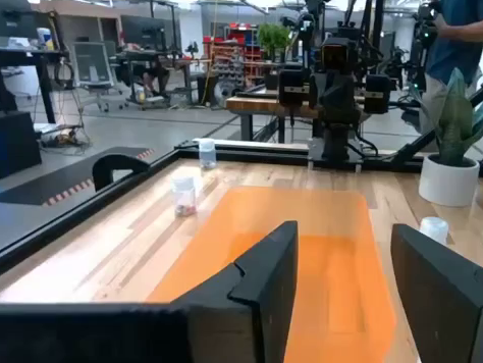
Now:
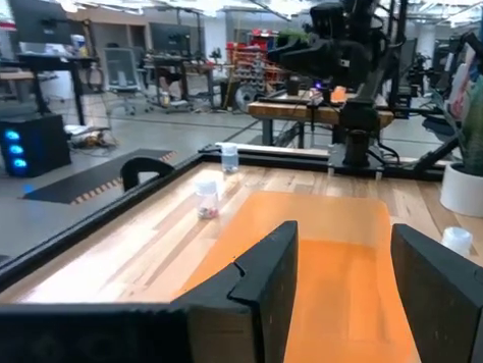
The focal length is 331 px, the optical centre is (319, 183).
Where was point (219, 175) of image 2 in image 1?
[197, 172]
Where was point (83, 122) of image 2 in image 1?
[52, 120]
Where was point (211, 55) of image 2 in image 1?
[187, 49]
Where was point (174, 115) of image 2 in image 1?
[151, 112]
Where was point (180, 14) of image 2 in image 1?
[154, 7]
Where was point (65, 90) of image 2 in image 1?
[32, 86]
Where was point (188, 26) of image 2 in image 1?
[162, 19]
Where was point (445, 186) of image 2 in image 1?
[423, 177]
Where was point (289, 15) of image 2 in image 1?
[267, 8]
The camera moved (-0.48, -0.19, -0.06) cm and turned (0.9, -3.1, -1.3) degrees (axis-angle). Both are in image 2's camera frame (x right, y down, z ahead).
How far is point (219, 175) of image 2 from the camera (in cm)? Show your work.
In image 1: (197, 172)
Lens distortion: small
Without the rotation = (197, 172) rotated by (-0.9, 3.1, 1.3) degrees = (217, 175)
Parallax in x = 217 − 219 = -2 px, too small to triangulate
Estimated depth ≈ 71.2 cm
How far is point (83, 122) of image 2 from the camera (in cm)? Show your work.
In image 1: (52, 120)
Lens distortion: small
Without the rotation = (52, 120) rotated by (-0.9, 3.1, 1.3) degrees = (82, 122)
Parallax in x = 82 − 83 = -1 px, too small to triangulate
Estimated depth ≈ 388.5 cm
